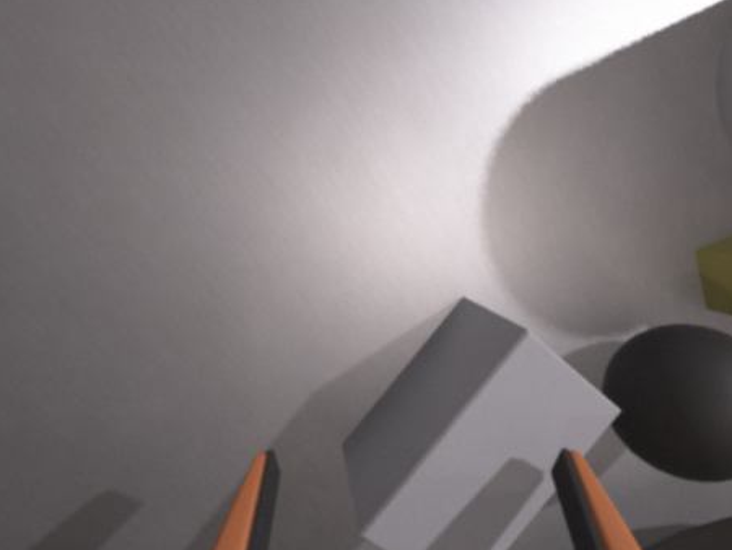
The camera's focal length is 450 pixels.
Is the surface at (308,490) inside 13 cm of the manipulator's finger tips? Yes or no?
yes
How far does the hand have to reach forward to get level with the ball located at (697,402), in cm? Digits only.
2.0
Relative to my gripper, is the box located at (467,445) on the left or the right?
right
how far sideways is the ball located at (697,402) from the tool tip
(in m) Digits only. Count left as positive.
-0.092
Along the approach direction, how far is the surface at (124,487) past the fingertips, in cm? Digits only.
1.2
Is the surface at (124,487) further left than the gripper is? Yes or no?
yes
